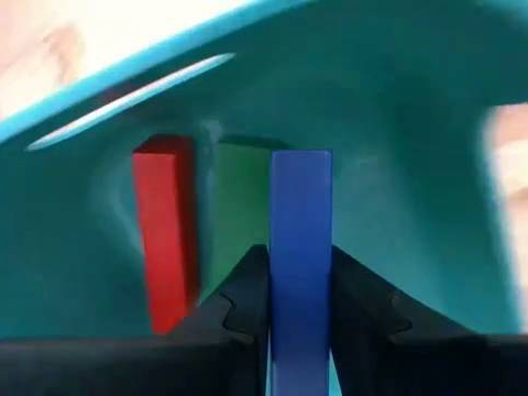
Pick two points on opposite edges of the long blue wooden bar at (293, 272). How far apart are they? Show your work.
Physical size: about 1.4 cm
Edge pixels: (270, 272), (330, 272)
Size in pixels = 330 - 270 = 60 px
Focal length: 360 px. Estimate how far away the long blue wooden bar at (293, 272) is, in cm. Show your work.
Distance = focal length * physical size / size in pixels = 360 * 1.4 / 60 = 8.4 cm
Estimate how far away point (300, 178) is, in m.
0.08
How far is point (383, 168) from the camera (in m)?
0.14
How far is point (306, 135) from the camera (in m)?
0.13
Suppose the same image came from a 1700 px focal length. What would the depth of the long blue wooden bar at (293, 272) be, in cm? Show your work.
Distance = focal length * physical size / size in pixels = 1700 * 1.4 / 60 = 39.7 cm
